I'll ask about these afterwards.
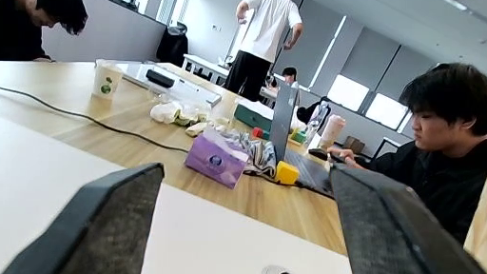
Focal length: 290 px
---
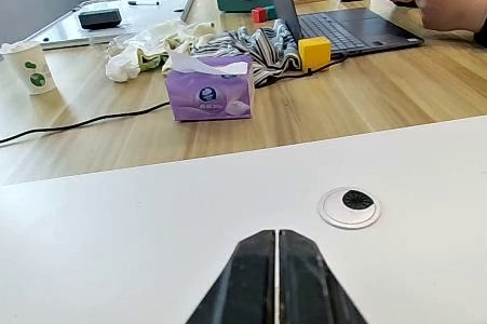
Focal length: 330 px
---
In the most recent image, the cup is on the left.
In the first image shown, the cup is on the left.
